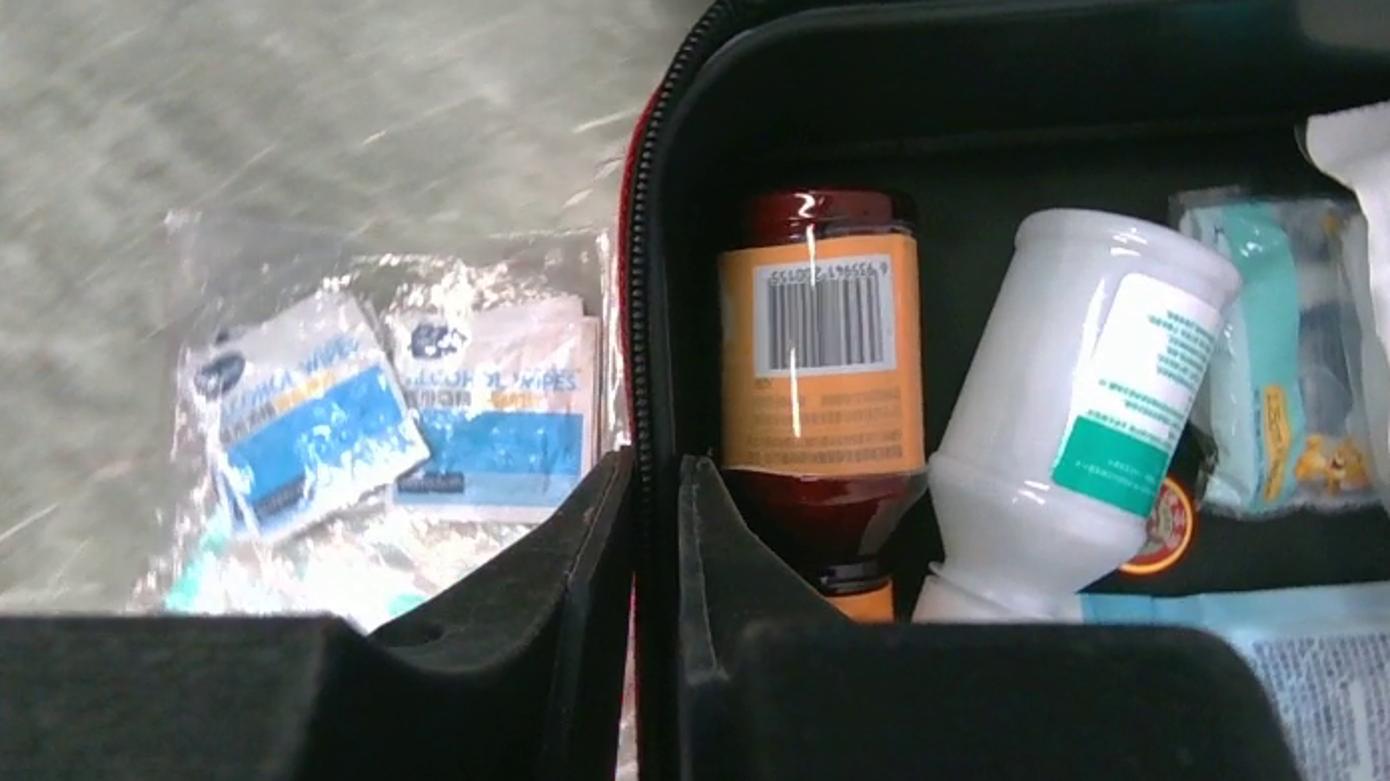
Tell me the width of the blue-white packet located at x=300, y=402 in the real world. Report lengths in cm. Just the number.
5.5
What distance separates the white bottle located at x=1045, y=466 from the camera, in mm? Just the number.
178
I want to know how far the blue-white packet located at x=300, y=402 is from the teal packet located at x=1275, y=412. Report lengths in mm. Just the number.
239
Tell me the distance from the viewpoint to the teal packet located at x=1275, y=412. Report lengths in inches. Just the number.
7.8
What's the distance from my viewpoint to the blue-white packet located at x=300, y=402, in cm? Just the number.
22.7
